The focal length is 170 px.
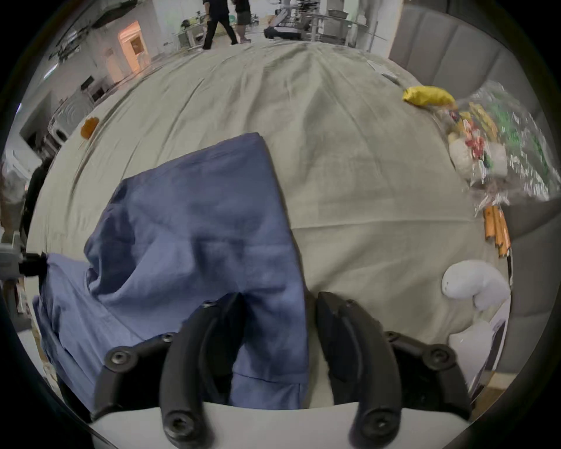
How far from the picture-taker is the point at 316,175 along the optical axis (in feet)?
0.416

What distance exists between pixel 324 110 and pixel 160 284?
0.771 feet

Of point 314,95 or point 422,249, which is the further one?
point 314,95

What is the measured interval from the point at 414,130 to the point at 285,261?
254mm

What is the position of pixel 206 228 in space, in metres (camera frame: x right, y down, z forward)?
(-0.054, 0.002, 0.112)

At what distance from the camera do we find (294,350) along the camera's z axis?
0.087 m

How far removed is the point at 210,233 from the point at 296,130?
0.399ft

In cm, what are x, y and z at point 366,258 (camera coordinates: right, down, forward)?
(6.1, 2.4, 10.7)

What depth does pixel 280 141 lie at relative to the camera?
13.8 centimetres

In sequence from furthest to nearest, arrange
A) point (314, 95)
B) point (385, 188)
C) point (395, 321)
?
point (314, 95) > point (385, 188) > point (395, 321)

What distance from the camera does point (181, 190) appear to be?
123mm

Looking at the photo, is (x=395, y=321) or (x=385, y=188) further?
(x=385, y=188)

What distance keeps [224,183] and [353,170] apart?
10.8 centimetres

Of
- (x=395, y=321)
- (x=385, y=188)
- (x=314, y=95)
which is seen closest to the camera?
(x=395, y=321)

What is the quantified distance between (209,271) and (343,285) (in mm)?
93

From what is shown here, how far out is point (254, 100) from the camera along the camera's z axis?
16.3 centimetres

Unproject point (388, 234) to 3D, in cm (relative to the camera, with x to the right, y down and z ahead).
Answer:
(8.4, 0.7, 11.3)

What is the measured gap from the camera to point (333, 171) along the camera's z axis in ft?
0.423

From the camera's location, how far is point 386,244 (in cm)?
11.0

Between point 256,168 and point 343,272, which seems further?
point 256,168

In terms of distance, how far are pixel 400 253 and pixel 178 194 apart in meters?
0.188

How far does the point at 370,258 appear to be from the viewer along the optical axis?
10.7 cm

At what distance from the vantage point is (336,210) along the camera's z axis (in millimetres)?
118
